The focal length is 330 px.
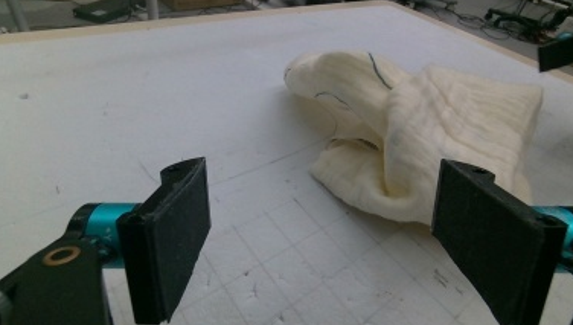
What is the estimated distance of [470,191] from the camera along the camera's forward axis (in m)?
0.083

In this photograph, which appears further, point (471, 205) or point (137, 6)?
point (137, 6)

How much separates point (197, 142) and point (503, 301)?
0.600ft

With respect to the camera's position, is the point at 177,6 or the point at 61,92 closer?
the point at 61,92

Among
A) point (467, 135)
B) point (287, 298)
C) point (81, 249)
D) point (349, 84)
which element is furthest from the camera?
point (349, 84)

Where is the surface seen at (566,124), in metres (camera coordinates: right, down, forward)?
(0.266, -0.036, 0.309)

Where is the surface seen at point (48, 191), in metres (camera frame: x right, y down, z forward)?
(-0.123, 0.015, 0.169)

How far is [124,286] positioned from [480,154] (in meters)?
0.181

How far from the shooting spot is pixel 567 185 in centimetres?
23.5

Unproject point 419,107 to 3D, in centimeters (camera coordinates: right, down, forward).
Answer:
(7.1, -2.9, 17.4)

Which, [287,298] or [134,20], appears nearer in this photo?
[287,298]

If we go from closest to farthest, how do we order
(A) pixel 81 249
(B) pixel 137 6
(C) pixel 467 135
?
(A) pixel 81 249, (C) pixel 467 135, (B) pixel 137 6

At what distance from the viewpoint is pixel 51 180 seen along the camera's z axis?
0.572 ft

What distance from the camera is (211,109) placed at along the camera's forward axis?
0.245 metres

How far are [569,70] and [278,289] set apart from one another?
3.058 meters

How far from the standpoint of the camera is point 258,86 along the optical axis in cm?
27.9

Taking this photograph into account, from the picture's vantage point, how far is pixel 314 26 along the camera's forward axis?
0.412 m

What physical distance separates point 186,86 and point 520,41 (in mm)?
3285

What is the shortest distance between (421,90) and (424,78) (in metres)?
0.011

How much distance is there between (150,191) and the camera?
0.584 ft

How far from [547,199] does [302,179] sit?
16.8cm

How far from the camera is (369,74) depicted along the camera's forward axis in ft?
0.632

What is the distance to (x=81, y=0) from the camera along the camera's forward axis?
201.1 cm
